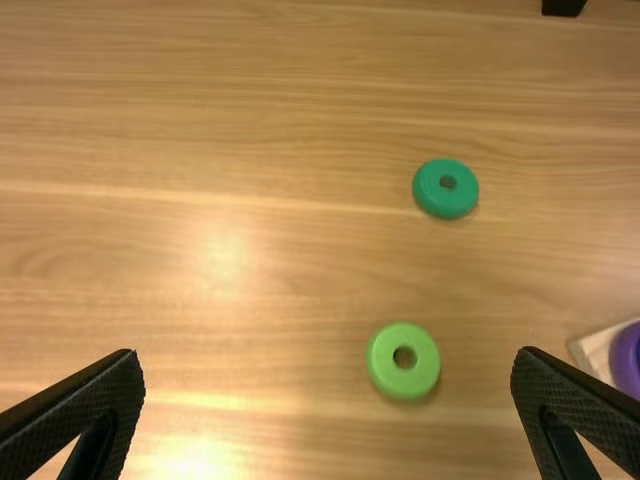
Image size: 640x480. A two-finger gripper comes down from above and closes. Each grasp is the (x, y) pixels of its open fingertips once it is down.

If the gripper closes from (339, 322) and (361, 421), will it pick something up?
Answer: No

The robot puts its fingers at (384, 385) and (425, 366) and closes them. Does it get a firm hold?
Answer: No

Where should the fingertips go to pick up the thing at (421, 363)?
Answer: [[370, 321], [431, 408]]

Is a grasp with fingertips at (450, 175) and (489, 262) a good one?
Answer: No

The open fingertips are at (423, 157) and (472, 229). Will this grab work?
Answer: Yes

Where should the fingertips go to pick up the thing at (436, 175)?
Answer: [[404, 172], [483, 214]]

